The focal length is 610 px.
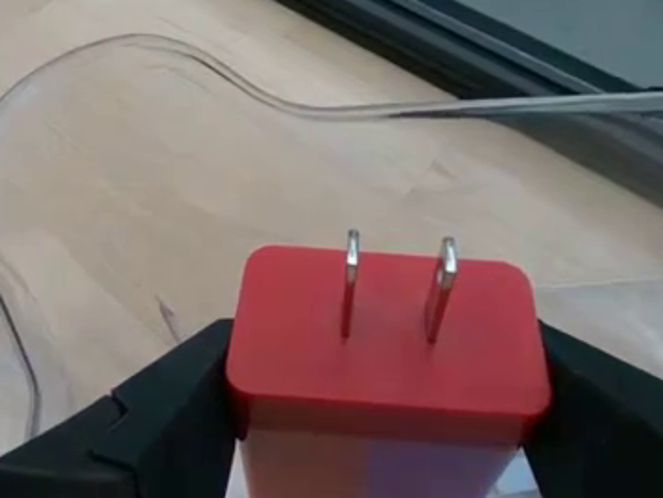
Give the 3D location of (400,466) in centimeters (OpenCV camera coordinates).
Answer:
(1.1, 3.4, 9.5)

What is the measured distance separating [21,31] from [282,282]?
243 mm

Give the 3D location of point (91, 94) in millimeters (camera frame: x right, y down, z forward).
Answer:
(-101, -64, 249)

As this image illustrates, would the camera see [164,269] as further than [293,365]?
Yes

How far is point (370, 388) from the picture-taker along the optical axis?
0.273ft

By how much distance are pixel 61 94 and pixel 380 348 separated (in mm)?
216

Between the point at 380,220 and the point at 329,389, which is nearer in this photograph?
the point at 329,389

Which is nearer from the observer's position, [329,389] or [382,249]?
[329,389]

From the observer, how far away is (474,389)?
0.084m

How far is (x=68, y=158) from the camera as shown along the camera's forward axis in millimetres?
231

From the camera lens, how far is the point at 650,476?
67 mm

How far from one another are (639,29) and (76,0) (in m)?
1.653

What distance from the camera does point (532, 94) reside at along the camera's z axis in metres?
0.251

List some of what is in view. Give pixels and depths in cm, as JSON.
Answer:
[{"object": "prongs", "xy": [442, 290], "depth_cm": 8.3}, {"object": "red plug block", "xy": [385, 369], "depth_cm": 8.5}]

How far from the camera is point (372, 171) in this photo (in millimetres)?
235

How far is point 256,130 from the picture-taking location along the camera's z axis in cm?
24.4

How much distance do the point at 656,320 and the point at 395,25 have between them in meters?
0.157

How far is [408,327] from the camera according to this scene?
0.088 metres
